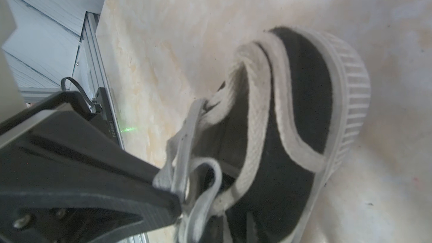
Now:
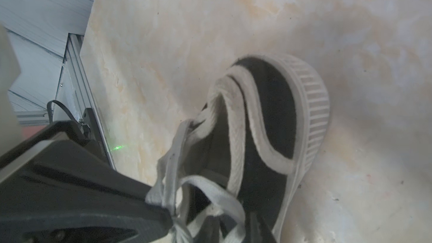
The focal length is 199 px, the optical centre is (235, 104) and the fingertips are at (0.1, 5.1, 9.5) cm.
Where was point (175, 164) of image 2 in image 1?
[188, 146]
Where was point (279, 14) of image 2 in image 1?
out of view
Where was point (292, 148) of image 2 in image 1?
[323, 140]
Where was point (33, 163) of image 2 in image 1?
[32, 133]
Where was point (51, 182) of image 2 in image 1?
[50, 156]
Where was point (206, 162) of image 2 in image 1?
[217, 150]
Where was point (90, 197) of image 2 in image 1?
[93, 176]
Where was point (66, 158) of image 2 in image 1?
[69, 131]
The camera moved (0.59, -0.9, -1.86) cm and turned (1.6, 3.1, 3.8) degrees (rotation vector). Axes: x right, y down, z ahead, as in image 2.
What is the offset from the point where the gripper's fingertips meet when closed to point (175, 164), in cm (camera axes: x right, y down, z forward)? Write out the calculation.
Same point in image 1: (188, 146)
Lens distortion: small, but non-square pixels can throw off triangulation
Depth by eye ~ 10.5 cm
Right of the camera ~ -3.1 cm
Down from the camera ~ 3.0 cm
Offset = (right, down, depth) - fingertips = (-3.1, 3.0, 10.5) - (0.1, 5.1, 9.5) = (-3.2, -2.1, 1.0) cm
Between the fingers? no
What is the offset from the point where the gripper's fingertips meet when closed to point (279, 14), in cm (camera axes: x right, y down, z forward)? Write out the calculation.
Same point in image 1: out of view, so can't triangulate
Depth by eye ~ 16.1 cm
Right of the camera ~ 3.6 cm
Down from the camera ~ -6.8 cm
Offset = (right, down, depth) - fingertips = (3.6, -6.8, 16.1) - (0.1, 5.1, 9.5) = (3.5, -11.9, 6.6) cm
Between the fingers? no
